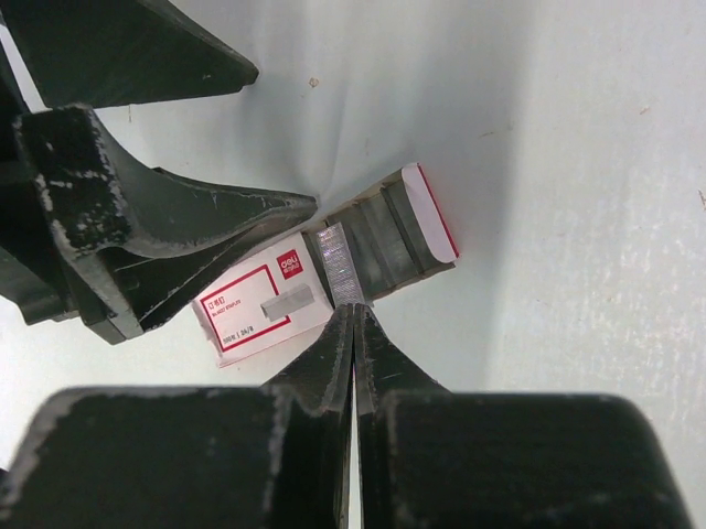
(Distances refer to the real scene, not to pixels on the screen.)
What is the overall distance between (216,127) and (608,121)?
159 millimetres

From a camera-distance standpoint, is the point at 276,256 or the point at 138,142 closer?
the point at 276,256

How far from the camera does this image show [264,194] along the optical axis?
0.139 metres

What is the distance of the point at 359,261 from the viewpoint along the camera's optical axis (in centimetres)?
17.2

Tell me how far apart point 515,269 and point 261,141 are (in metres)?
0.119

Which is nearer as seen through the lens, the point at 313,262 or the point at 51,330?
the point at 313,262

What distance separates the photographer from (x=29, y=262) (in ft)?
0.346

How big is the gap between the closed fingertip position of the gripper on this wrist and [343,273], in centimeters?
2.7

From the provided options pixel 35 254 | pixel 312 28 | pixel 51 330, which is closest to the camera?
pixel 35 254

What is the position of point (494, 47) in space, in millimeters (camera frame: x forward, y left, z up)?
(150, -48, 77)

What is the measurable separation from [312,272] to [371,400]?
10.9 cm

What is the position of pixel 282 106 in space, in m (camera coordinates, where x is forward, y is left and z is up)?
(0.184, 0.032, 0.069)

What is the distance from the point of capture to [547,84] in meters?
0.145

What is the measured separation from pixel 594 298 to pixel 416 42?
0.112 meters

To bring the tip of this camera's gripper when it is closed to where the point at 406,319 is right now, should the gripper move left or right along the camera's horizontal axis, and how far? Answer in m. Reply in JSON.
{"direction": "right", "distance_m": 0.020}

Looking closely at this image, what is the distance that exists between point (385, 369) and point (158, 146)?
0.596ft

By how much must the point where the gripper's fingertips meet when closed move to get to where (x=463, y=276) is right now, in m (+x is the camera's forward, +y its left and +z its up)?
(0.013, -0.041, 0.014)

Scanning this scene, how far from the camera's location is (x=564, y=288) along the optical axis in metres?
0.150

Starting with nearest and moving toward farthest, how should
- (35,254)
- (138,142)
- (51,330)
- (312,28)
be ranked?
(35,254)
(312,28)
(138,142)
(51,330)

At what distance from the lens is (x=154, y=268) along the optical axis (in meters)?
0.130

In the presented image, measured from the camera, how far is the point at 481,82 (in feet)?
0.502

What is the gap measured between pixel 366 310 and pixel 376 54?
101 mm

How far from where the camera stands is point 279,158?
0.187 m

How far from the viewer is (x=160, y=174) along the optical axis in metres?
0.097

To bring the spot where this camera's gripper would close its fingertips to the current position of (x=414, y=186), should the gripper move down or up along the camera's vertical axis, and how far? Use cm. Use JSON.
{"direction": "up", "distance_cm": 4.7}

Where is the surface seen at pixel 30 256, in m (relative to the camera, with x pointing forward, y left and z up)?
(0.106, 0.081, 0.003)

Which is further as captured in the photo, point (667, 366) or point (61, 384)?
point (61, 384)
